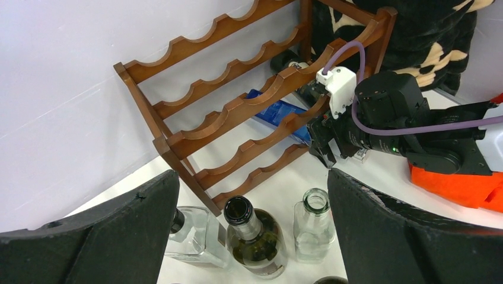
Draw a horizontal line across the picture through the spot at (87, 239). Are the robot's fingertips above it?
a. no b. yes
b.

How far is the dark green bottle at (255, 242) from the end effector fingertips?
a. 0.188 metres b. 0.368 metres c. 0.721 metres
a.

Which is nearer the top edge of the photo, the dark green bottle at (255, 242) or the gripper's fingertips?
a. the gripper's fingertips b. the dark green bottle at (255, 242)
a.

